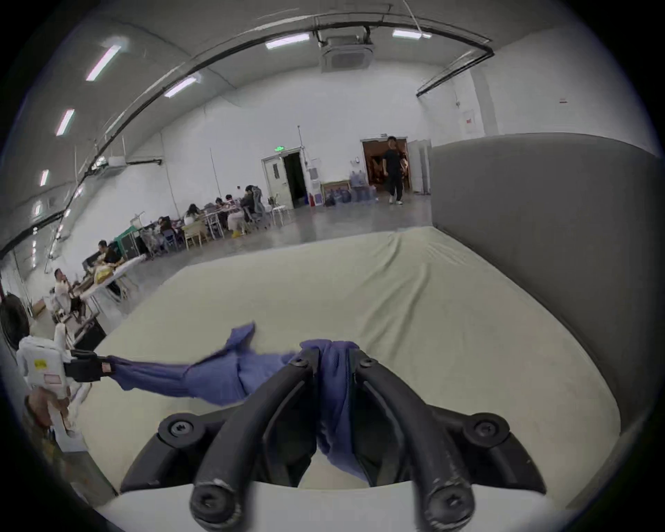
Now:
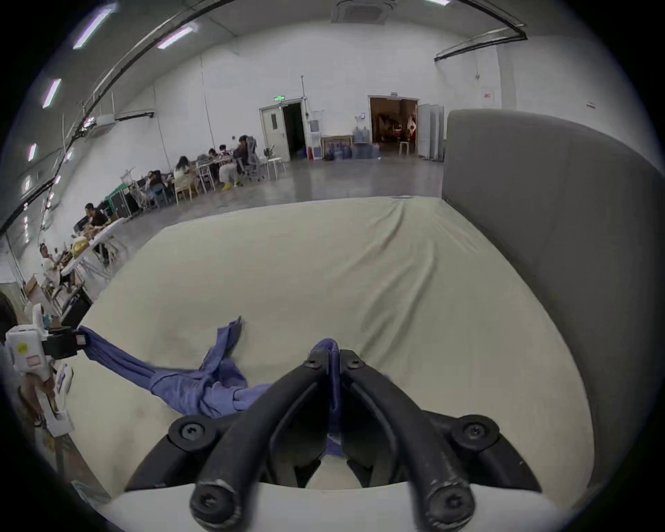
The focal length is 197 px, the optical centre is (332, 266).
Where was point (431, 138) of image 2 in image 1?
[422, 173]
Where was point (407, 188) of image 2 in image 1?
[404, 223]
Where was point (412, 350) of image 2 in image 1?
[414, 335]
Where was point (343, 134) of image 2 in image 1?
[340, 180]
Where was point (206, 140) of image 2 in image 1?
[213, 189]
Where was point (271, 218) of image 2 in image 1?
[287, 257]
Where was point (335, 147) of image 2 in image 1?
[335, 193]
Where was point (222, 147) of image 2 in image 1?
[229, 196]
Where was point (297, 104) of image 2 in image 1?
[296, 153]
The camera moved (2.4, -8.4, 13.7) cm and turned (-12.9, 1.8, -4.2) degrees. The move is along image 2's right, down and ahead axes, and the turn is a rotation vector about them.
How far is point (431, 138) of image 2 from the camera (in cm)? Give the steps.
Match in image 1: (422, 173)
Lens distortion: too large to triangulate
Depth by eye: about 458.7 cm
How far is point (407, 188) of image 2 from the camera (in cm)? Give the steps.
Match in image 1: (404, 223)
Lens distortion: too large to triangulate
Depth by eye: about 284.1 cm
